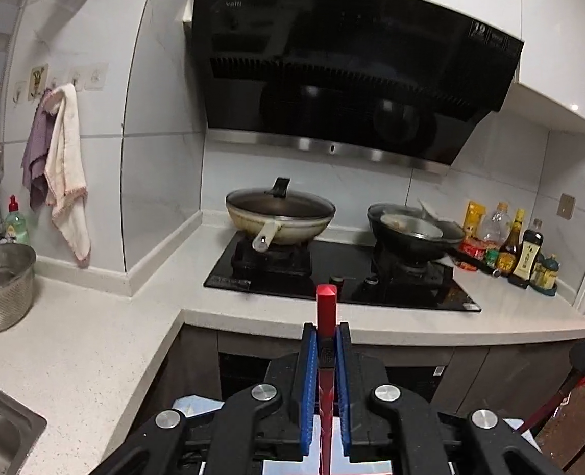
Between the point at (131, 52) and the point at (436, 434), the one closer to the camera is the point at (436, 434).
Taking depth into account, the point at (534, 330) and the point at (396, 367) are 16.8 inches apart.
Relative to the camera, the point at (396, 367) sits at a depth of 27.7 inches.
Of the point at (301, 199) and the point at (253, 397), the more remote from the camera is the point at (301, 199).
The z-distance from the camera to the point at (94, 339) is 19.3 inches.
